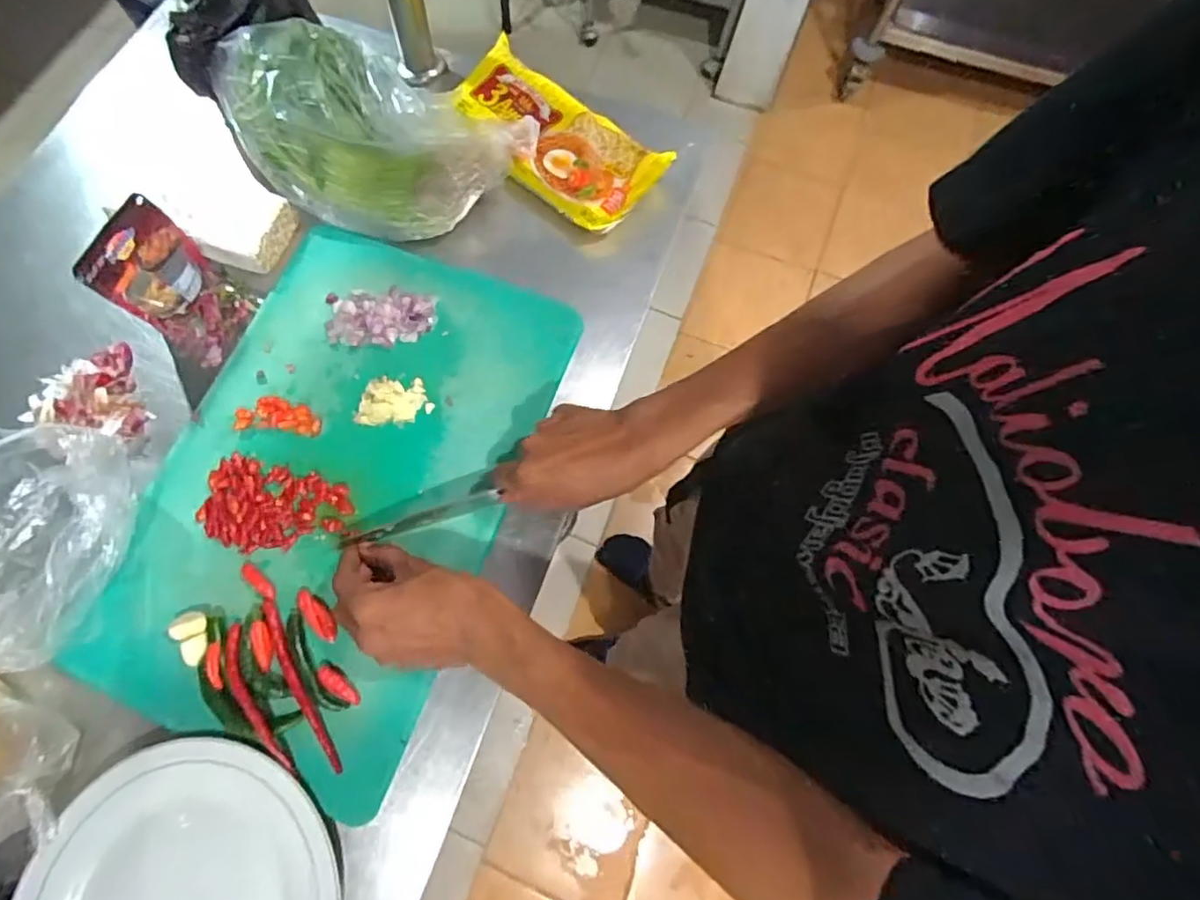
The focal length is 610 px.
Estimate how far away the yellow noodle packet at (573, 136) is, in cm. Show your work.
Opposite edges: (467, 76), (639, 200)
True size ≈ 21.7 cm
Size in pixels = √((639 − 467)² + (200 − 76)²) = 212 px
Distance from the camera = focal length × true size / size in pixels = 610 × 21.7 / 212 = 62.4 cm
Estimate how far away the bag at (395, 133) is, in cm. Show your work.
Opposite edges: (217, 45), (504, 179)
True size ≈ 31.5 cm
Size in pixels = √((504 − 217)² + (179 − 45)²) = 317 px
Distance from the camera = focal length × true size / size in pixels = 610 × 31.5 / 317 = 60.6 cm
